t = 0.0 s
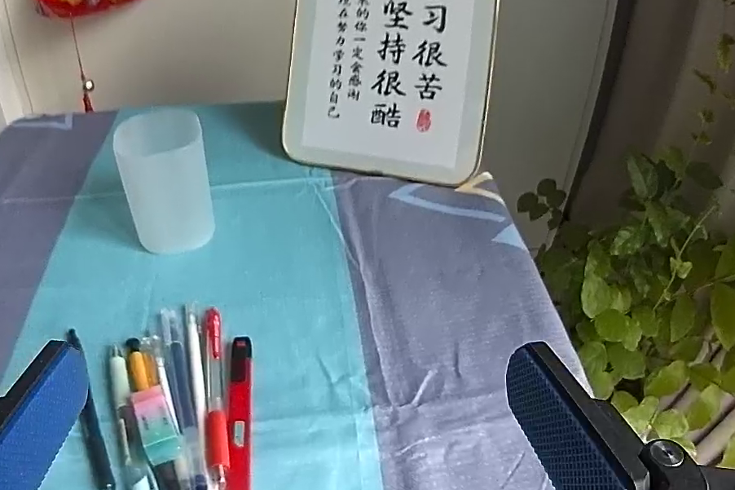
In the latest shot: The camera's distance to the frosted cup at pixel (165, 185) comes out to 363 millimeters.
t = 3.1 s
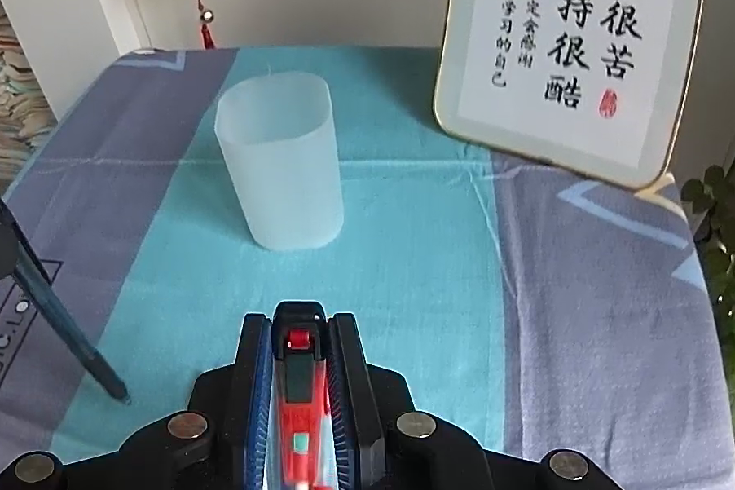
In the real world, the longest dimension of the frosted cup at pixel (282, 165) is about 116 millimeters.
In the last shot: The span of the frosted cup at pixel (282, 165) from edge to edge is 66 millimeters.
